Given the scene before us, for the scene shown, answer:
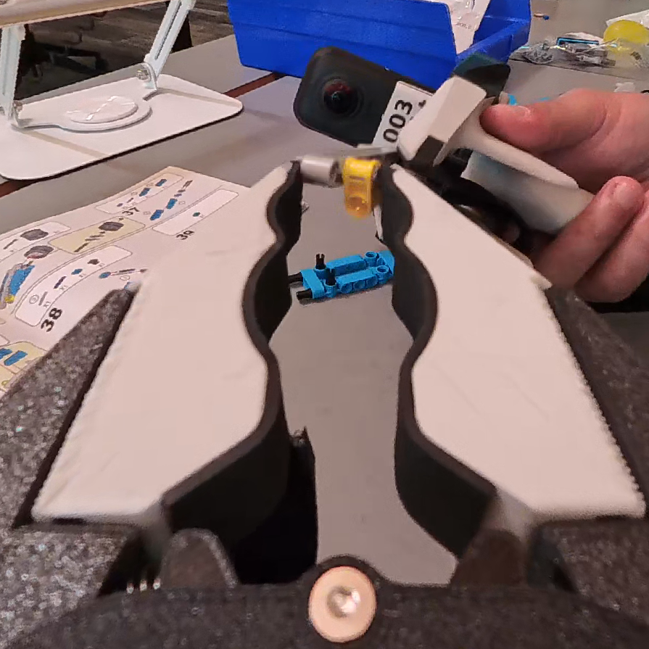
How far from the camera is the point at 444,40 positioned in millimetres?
488

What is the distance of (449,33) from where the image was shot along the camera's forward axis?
48.1 centimetres

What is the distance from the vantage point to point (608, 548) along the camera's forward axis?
0.208ft

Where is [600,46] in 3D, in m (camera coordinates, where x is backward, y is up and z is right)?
(-0.645, 0.339, 0.336)

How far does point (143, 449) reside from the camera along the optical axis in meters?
0.07

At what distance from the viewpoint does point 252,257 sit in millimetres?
101

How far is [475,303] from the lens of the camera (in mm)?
91

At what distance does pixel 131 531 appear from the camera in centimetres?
6.7

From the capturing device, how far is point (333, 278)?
1.074 feet

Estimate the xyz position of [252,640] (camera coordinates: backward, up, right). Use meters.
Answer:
(-0.055, -0.026, -0.006)

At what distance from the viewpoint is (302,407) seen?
27.2 centimetres
